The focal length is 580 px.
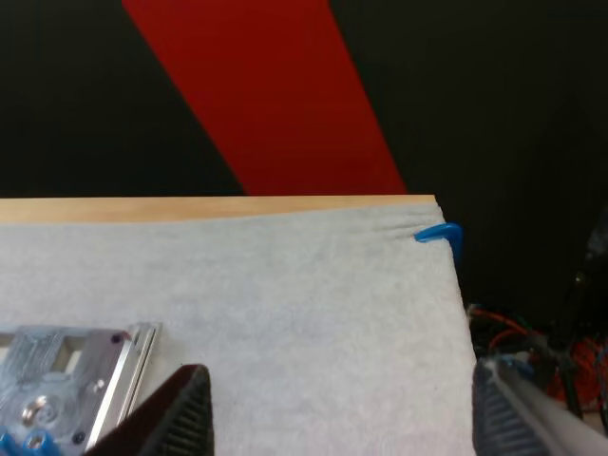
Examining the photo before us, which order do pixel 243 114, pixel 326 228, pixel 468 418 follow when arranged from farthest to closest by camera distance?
pixel 243 114
pixel 326 228
pixel 468 418

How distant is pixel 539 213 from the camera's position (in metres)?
1.14

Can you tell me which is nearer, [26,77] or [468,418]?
[468,418]

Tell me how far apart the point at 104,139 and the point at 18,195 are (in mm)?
248

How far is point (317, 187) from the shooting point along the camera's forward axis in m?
1.10

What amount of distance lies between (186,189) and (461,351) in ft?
2.29

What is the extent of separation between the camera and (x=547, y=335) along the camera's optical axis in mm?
1077

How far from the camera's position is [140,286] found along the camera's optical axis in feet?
2.07

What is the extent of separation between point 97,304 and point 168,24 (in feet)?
1.54

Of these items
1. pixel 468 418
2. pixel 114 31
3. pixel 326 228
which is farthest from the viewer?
pixel 114 31

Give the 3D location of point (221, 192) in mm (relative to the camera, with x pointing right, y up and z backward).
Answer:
(-172, 87, -1116)

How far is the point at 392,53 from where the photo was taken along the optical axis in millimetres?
902

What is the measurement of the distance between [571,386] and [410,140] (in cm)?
52.9

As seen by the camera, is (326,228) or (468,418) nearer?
(468,418)

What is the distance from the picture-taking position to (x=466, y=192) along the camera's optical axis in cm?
110.8

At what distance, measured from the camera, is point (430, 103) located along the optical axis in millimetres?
963

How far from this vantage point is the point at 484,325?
134.0 cm

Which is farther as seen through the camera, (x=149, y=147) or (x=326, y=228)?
(x=149, y=147)

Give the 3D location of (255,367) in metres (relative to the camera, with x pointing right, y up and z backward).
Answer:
(-0.054, -0.125, -0.557)

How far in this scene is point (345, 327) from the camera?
0.59m

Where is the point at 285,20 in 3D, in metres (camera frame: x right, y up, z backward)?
(-0.038, 0.324, -0.866)

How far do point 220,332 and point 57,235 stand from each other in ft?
0.83

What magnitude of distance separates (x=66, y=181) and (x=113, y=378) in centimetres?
72.0
